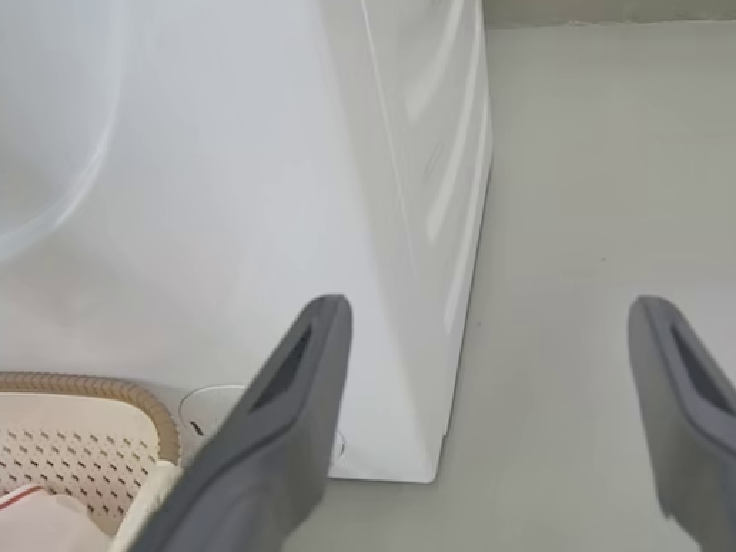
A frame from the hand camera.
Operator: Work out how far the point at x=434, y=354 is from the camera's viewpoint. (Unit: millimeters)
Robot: Around 473 millimeters.
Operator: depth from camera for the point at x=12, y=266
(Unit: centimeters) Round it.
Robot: That's 41 centimeters.
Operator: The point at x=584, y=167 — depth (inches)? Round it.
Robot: Looks like 30 inches.
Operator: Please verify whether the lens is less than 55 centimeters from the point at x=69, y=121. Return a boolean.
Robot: True
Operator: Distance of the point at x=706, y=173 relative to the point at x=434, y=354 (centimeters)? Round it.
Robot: Approximately 44 centimeters.
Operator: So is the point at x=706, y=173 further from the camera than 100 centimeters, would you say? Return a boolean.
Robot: False
